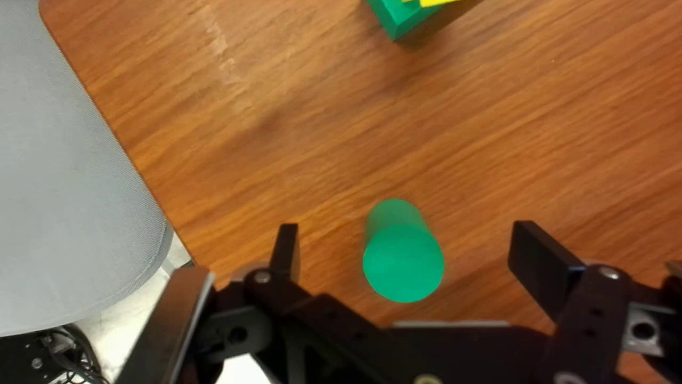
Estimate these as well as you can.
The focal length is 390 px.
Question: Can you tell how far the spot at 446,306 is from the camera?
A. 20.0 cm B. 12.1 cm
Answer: A

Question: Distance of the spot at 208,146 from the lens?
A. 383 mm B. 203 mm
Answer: B

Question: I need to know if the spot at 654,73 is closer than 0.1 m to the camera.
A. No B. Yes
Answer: A

